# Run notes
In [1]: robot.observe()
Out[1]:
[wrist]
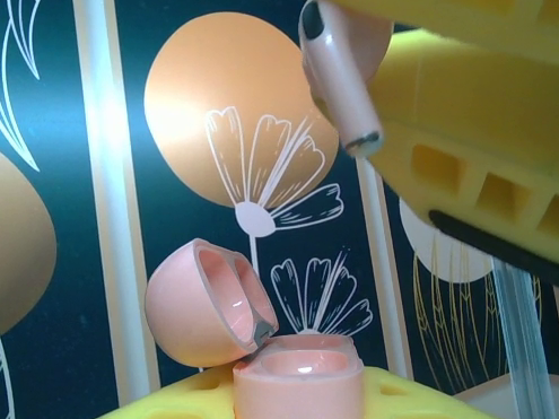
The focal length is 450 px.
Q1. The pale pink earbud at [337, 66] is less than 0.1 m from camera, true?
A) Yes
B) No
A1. A)

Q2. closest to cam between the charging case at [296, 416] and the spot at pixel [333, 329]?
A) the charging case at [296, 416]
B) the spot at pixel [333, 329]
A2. A)

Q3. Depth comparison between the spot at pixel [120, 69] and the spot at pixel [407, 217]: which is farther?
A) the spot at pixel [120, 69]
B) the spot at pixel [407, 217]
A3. B)

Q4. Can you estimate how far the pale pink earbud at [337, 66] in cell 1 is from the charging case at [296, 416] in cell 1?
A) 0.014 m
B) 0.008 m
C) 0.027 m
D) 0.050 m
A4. D)

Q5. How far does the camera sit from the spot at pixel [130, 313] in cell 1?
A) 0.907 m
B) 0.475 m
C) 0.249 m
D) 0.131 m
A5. B)

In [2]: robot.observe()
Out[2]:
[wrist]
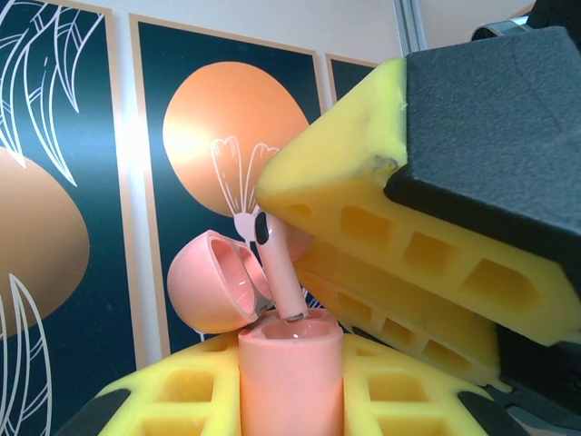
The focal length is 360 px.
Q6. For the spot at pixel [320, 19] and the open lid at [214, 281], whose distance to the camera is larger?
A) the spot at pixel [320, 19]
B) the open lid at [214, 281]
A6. A)

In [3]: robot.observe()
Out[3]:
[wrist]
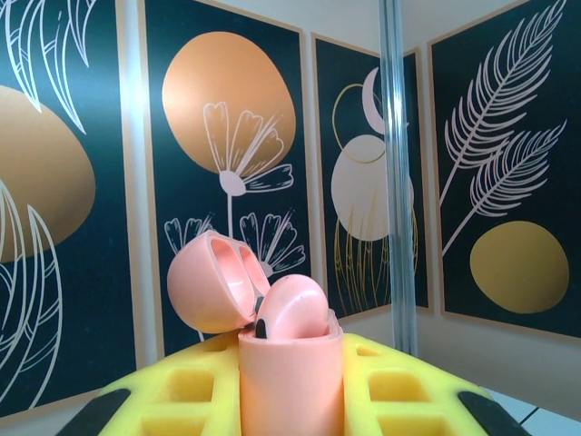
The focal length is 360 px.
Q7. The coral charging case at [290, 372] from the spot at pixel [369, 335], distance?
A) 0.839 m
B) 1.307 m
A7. A)

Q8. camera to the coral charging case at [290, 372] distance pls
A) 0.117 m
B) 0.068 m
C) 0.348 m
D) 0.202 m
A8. B)

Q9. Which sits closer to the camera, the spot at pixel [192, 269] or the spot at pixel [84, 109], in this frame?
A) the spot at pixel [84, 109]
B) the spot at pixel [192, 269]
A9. B)

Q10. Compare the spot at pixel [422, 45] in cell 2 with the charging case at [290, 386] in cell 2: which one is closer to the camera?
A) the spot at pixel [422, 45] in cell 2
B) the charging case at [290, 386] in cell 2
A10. B)

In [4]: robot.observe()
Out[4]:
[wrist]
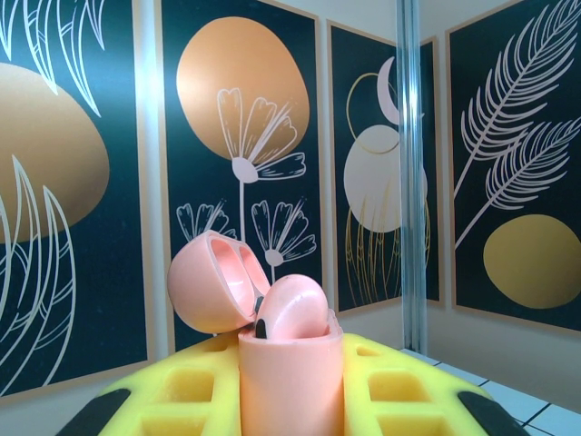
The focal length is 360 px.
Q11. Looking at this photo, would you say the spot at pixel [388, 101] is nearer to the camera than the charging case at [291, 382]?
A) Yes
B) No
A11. B)

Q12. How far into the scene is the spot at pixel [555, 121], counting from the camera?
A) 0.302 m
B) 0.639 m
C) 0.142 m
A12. B)

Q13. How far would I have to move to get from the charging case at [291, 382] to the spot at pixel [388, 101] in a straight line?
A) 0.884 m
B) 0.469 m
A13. A)

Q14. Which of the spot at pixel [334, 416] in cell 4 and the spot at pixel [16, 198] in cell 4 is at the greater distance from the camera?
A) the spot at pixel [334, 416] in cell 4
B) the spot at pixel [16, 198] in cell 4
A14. B)

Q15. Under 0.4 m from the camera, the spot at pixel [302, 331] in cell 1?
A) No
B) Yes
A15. A)

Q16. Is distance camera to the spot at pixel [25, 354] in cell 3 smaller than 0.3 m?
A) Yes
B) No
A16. B)

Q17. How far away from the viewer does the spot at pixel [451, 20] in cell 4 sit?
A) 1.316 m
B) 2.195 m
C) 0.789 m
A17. C)

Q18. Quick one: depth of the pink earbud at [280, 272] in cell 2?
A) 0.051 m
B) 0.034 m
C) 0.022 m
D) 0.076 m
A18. D)

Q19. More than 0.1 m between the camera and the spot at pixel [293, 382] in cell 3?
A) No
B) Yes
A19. A)

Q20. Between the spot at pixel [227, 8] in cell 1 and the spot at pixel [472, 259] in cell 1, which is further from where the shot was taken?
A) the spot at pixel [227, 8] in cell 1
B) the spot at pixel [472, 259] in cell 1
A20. B)

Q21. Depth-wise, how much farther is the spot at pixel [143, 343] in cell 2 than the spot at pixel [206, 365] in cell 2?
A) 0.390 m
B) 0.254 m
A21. A)

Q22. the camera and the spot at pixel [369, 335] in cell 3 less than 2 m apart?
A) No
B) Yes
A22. B)

